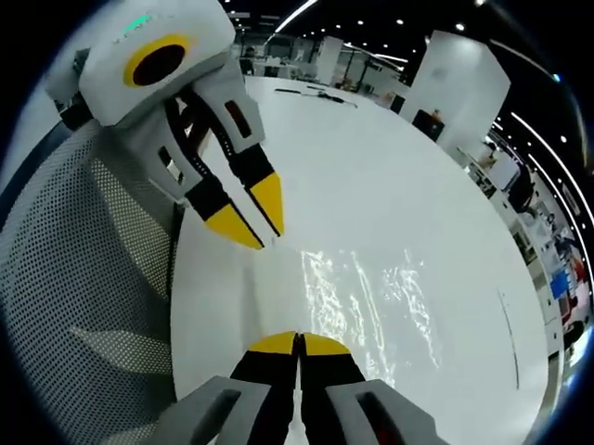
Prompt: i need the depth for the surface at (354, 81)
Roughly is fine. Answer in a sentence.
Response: Measured from the camera, the surface at (354, 81) is 3.82 metres away.

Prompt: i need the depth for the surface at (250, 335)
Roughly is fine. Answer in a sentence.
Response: Measured from the camera, the surface at (250, 335) is 0.15 metres away.

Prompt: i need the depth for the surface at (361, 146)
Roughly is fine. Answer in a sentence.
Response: Measured from the camera, the surface at (361, 146) is 0.46 metres away.

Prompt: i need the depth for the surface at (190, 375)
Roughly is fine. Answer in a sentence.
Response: Measured from the camera, the surface at (190, 375) is 0.11 metres away.

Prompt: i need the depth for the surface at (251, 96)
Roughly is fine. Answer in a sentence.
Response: Measured from the camera, the surface at (251, 96) is 0.59 metres away.

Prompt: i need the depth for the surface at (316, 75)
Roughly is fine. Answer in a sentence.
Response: Measured from the camera, the surface at (316, 75) is 3.54 metres away.

